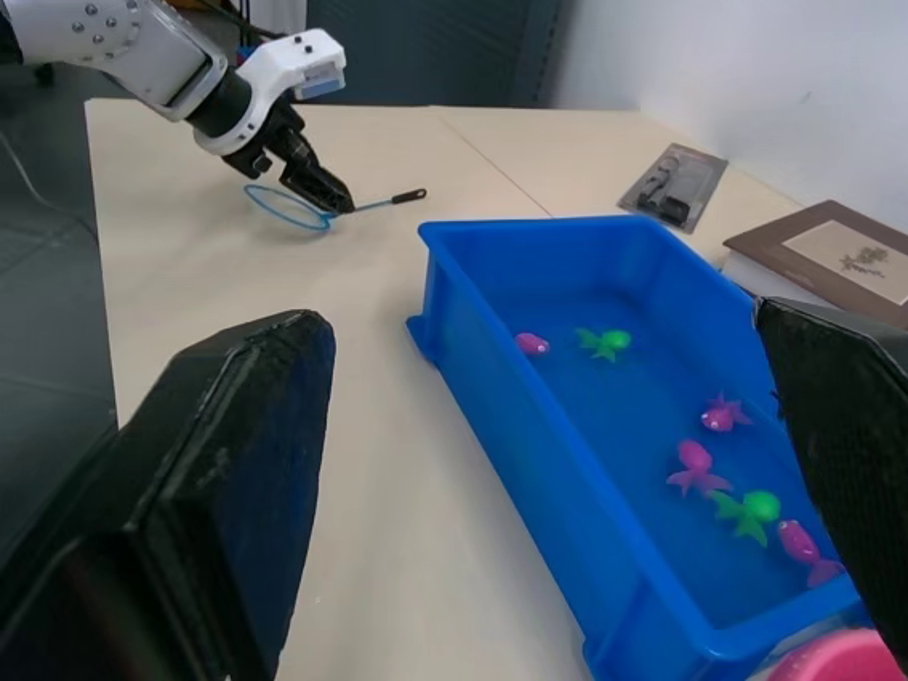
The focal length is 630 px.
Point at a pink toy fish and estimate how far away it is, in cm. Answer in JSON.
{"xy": [695, 457], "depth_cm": 36.1}
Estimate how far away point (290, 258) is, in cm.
46.2
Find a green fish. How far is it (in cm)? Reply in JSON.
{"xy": [759, 508], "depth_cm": 33.6}
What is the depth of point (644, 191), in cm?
71.3
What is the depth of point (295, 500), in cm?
7.6
